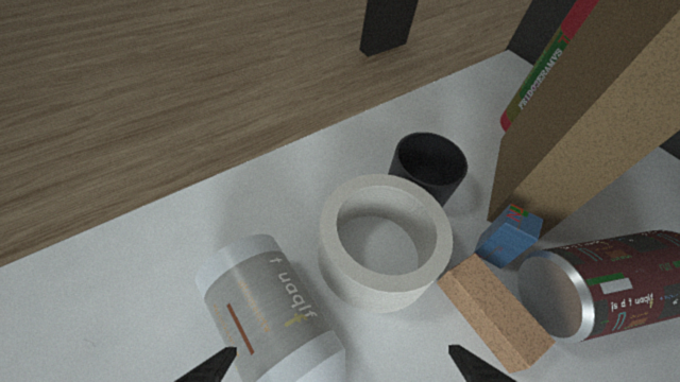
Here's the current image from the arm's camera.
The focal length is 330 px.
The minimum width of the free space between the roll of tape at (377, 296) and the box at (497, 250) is 39 millimetres.
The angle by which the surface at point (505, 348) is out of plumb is 1 deg.
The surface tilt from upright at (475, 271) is 90 deg.
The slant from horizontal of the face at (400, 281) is 0 deg.
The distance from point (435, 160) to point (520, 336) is 172 millimetres.
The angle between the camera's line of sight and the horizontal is 54 deg.
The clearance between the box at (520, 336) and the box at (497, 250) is 17 millimetres.
